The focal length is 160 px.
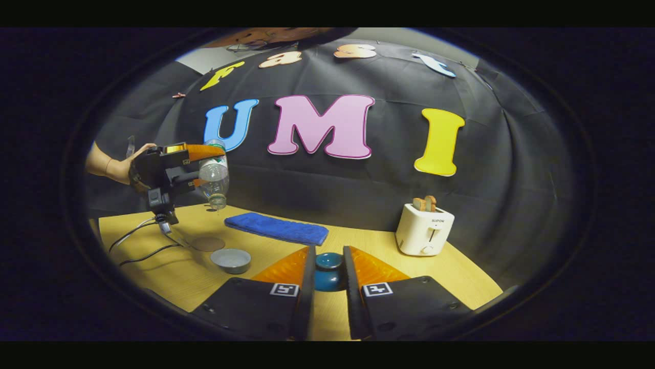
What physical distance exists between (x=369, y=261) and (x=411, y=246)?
0.314 metres

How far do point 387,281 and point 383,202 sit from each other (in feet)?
1.545

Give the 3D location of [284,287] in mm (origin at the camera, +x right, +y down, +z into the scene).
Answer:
(-23, 55, 66)

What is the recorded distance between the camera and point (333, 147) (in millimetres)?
489

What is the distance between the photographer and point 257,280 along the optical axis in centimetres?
7.6

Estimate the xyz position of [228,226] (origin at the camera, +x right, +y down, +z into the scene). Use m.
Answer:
(-0.344, 0.118, 0.445)

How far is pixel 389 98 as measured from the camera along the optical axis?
394 mm

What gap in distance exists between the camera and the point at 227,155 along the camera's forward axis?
1.873 ft

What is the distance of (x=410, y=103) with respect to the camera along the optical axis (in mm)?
383

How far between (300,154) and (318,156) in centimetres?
6.3

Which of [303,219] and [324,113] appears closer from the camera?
[324,113]

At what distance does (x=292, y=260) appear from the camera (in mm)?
113

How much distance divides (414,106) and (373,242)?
1.836ft

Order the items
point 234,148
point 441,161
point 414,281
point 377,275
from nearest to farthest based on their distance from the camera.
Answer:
point 414,281 < point 377,275 < point 441,161 < point 234,148

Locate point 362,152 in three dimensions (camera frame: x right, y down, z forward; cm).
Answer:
(11.1, -16.3, 47.6)

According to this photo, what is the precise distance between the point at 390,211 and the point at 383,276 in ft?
1.572

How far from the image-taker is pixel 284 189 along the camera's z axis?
1.888ft

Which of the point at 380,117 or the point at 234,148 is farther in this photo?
the point at 234,148

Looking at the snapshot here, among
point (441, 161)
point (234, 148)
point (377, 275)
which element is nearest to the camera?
point (377, 275)

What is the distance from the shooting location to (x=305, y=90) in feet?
1.437

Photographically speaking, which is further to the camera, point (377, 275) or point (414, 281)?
point (377, 275)

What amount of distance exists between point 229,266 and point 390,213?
52.4 cm

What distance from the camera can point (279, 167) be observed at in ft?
1.802
